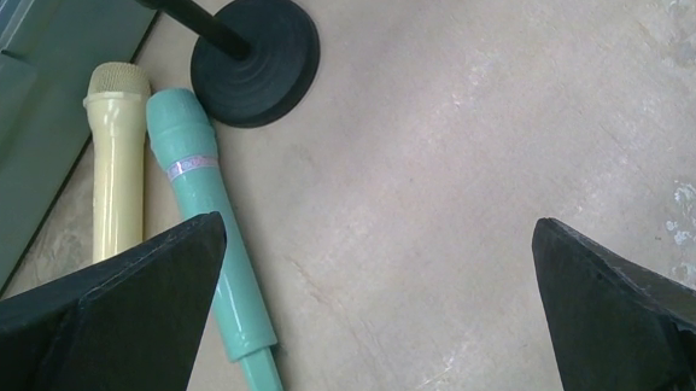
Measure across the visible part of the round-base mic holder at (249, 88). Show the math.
Physical span ≈ 10.9 cm
Opposite edges: (214, 119), (295, 3)
Span in pixels = sqrt((295 - 214)^2 + (119 - 3)^2) = 141 px
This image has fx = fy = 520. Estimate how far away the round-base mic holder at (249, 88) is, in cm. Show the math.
Distance from the camera = focal length * physical span / span in pixels = 520 * 10.9 / 141 = 40.2 cm
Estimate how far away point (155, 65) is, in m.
0.447
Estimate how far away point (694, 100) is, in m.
0.313
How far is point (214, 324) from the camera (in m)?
0.369
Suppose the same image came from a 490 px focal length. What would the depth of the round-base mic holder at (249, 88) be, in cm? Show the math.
Distance from the camera = focal length * physical span / span in pixels = 490 * 10.9 / 141 = 37.9 cm
